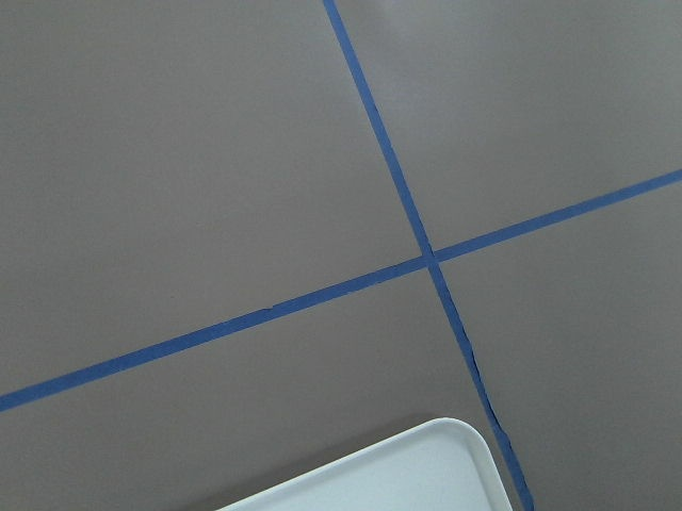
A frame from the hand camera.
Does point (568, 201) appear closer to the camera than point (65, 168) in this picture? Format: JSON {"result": false}
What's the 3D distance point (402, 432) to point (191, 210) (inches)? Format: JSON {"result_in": 8.9}
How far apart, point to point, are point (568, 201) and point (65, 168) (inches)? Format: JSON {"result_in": 16.1}
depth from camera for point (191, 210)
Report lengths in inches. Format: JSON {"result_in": 14.7}
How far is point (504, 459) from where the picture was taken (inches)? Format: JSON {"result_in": 14.6}
